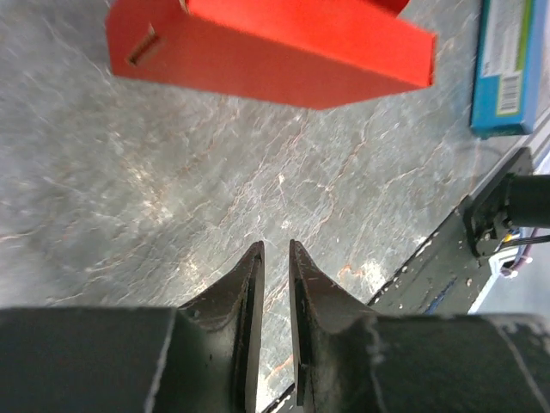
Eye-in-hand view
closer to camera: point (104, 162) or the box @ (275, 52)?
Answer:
That's the box @ (275, 52).
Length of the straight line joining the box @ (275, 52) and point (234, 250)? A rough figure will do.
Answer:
About 11 centimeters.
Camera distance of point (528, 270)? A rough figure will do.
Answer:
It's about 50 centimeters away.
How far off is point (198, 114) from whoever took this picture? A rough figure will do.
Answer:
About 17 centimeters.
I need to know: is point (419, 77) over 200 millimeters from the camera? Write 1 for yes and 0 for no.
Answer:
0
